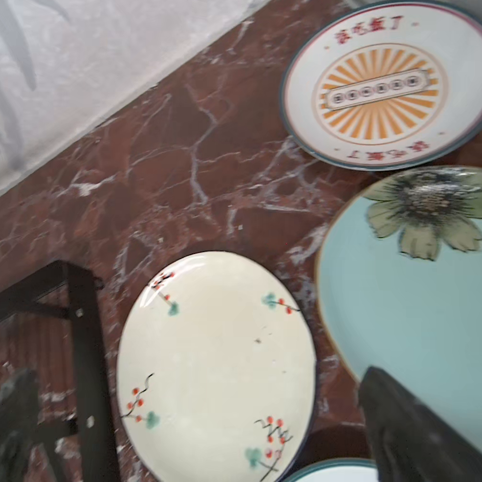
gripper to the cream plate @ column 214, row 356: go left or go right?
Right

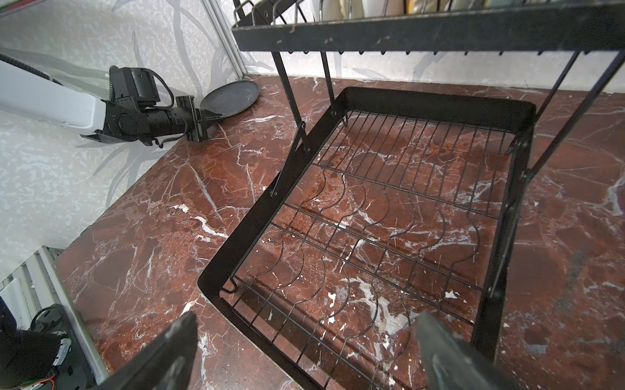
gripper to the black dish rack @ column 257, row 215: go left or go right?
Left

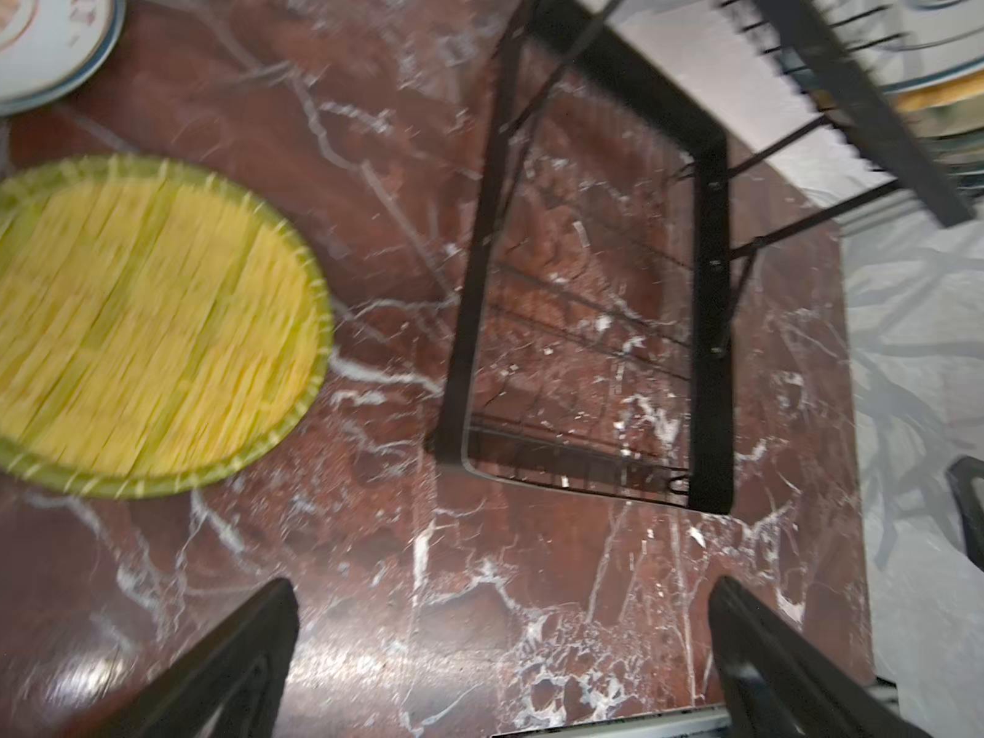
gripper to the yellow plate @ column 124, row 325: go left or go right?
Left

